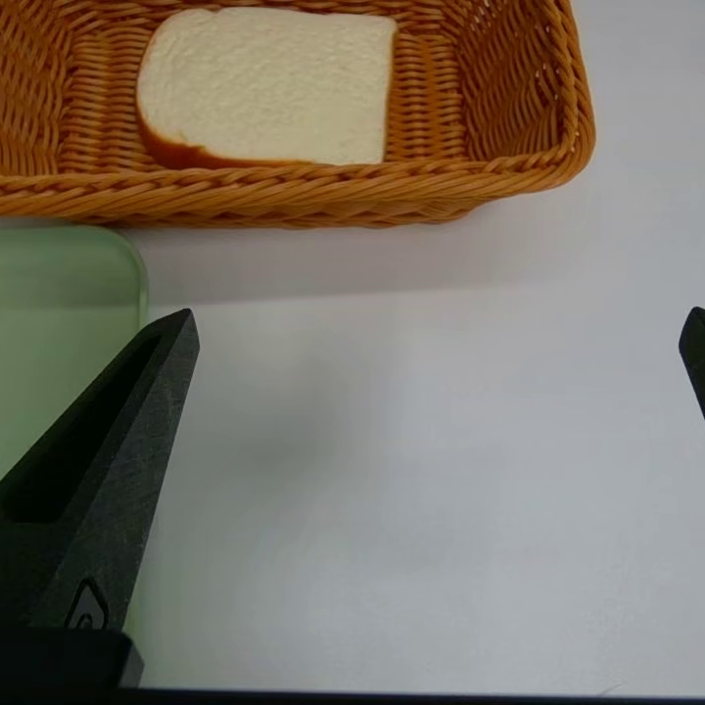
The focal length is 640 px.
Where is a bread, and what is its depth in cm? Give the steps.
Position in the image: (261, 76)
Edge pixels: (136, 89), (389, 83)
Apparent size = √((389 - 136)² + (89 - 83)²) = 253 px
True size ≈ 13.2 cm
Depth = focal length × true size / apparent size = 640 × 13.2 / 253 = 33.4 cm
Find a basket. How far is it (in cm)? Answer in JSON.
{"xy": [9, 116], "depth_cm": 31.0}
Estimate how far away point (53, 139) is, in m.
0.336
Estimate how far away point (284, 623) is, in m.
0.284
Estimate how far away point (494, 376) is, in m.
0.332
